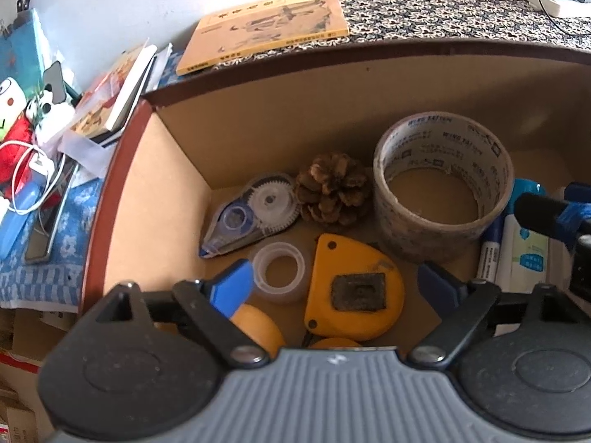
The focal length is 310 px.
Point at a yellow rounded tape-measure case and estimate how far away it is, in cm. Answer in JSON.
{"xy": [354, 294], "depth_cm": 16.8}
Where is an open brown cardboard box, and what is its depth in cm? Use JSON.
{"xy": [172, 171], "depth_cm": 17.2}
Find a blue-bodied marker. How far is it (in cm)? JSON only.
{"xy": [488, 253], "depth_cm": 18.1}
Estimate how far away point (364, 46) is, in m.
0.150
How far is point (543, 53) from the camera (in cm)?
15.3
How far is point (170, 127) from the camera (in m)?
0.166
